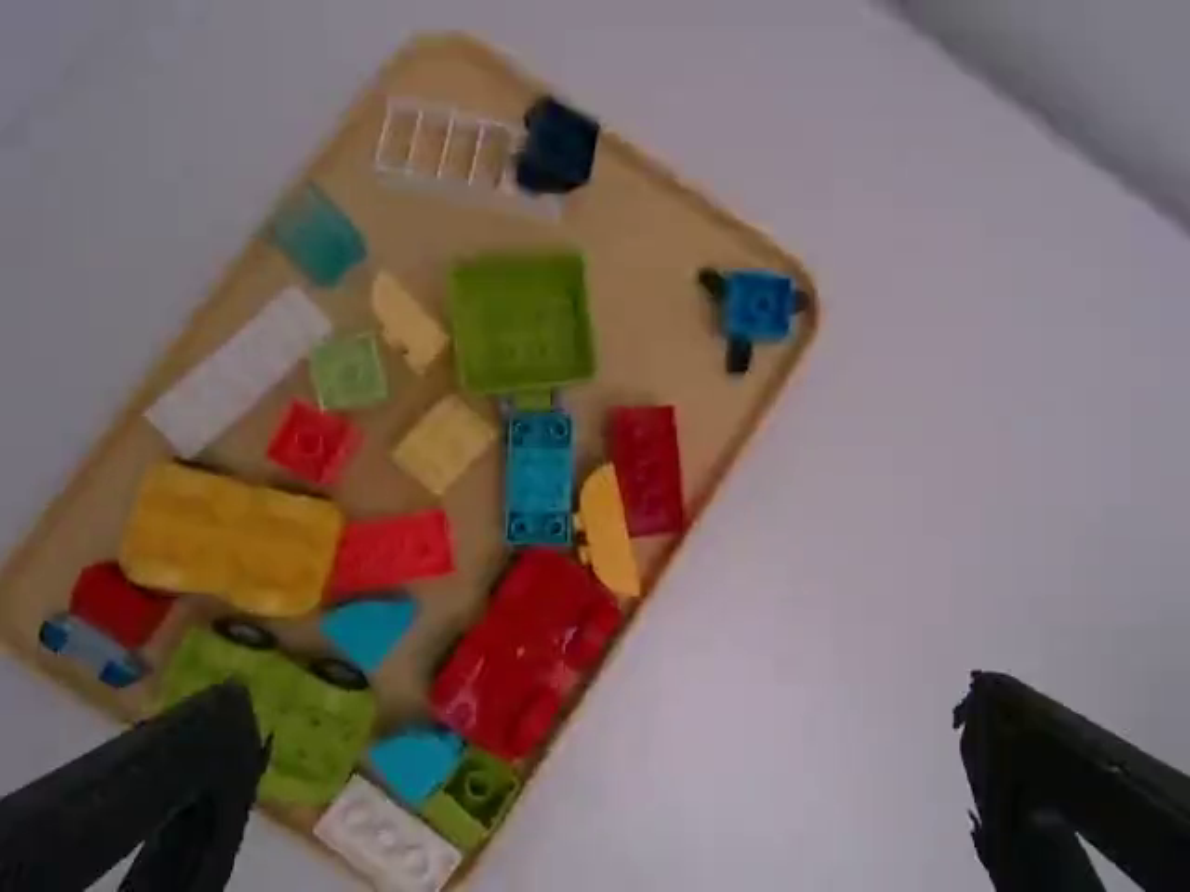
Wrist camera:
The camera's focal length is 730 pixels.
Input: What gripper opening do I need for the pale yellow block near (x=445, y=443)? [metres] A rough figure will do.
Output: About 0.04 metres
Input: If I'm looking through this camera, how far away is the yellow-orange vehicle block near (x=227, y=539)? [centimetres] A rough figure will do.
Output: About 34 centimetres
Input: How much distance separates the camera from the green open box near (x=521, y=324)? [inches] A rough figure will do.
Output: About 14 inches
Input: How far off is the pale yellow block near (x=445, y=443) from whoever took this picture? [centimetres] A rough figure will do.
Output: About 36 centimetres
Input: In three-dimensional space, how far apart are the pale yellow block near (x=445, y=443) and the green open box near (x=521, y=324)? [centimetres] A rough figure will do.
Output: About 7 centimetres
